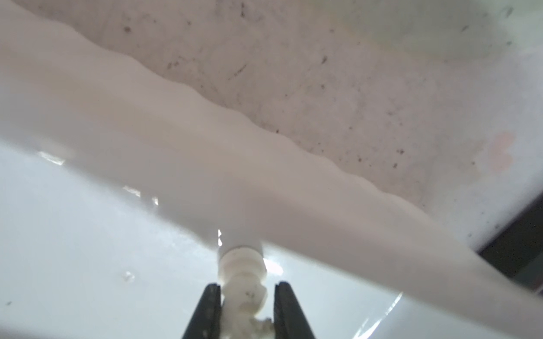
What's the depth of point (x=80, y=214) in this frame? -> 0.09 m
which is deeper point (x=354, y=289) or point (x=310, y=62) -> point (x=354, y=289)
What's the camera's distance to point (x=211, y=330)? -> 0.08 m
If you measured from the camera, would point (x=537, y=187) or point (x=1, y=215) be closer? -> point (x=1, y=215)
